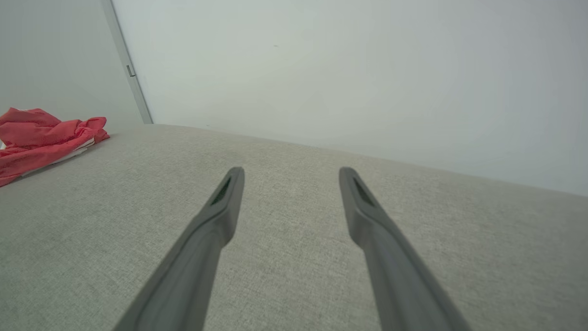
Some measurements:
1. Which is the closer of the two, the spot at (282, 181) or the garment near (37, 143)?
spot at (282, 181)
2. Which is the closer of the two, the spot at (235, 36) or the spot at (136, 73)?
spot at (235, 36)
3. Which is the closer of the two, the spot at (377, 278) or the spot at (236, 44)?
spot at (377, 278)
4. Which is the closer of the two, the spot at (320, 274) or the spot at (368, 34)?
spot at (320, 274)
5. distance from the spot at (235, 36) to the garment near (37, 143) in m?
0.451
